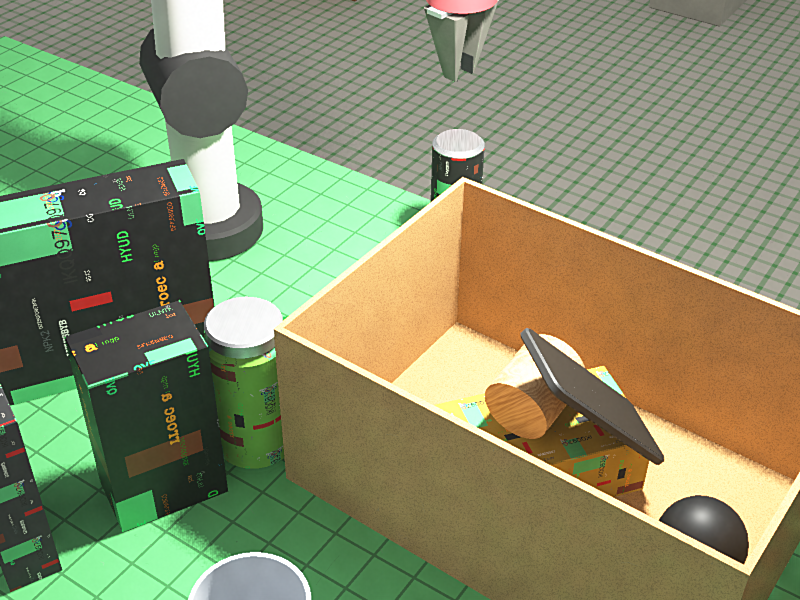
Relative to the camera, the phone at [591, 396] sits at a depth of 82.8 cm.
Of point [589, 359] and the box at [150, 413], the one sitting further away is point [589, 359].
Measured point to point, the jar at [246, 380] and the phone at [591, 396] are 27.1 cm apart.
How much farther point [449, 255] is than point [575, 359] from the camera: 14.3 cm.
The cylinder at [525, 394] is at a depth of 85.4 cm.
Measured from the camera, the farther of point [364, 95] and the jar at [246, 380] is point [364, 95].
Compared with point [98, 295], point [342, 256] is farther from the lens by 21.4 cm.
Point [145, 9] appears at a camera distance of 324.3 cm.
